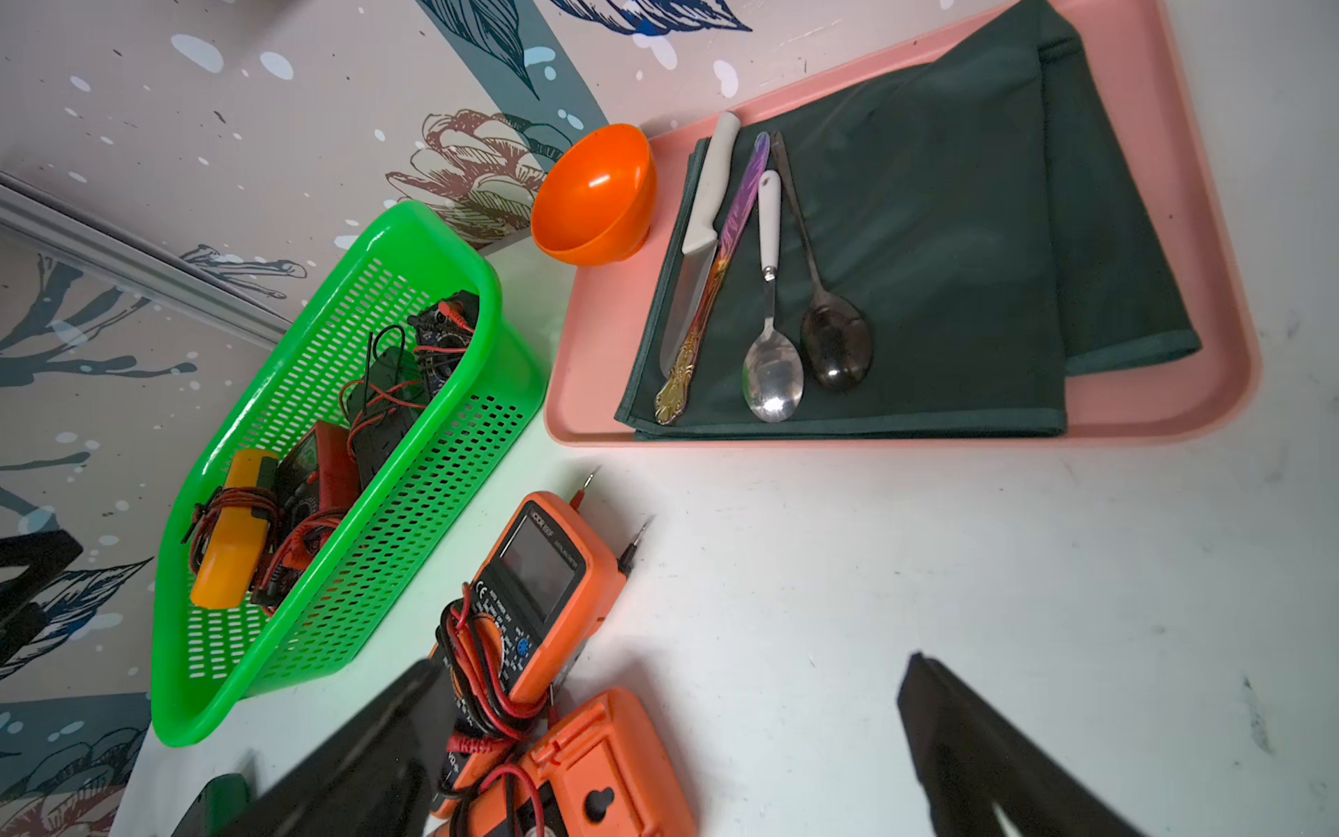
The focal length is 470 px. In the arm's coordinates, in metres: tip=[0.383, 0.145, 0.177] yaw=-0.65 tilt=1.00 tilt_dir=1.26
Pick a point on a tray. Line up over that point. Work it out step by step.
Tray: at (1160, 413)
Spot straight below the gripper: (830, 672)
Offset right in the picture ~ 0.151 m
Offset up in the picture ~ 0.095 m
Picture right, in the arm's axes = (cos(yaw), sin(yaw)) = (cos(-0.65), sin(-0.65)) = (0.796, -0.605)
Picture up, in the arm's axes = (-sin(yaw), cos(yaw)) = (0.605, 0.796)
Move = offset right * picture right + offset up * picture up = 0.151 * (0.796, -0.605) + 0.095 * (0.605, 0.796) = (0.178, -0.016) m
Goal = tip + move = (0.383, 0.145) + (0.178, -0.016) = (0.561, 0.129) m
Distance to move = sqrt(0.178**2 + (-0.016)**2) = 0.179 m
Lined up before the move (within 0.02 m)? 0.179 >= 0.02, so no
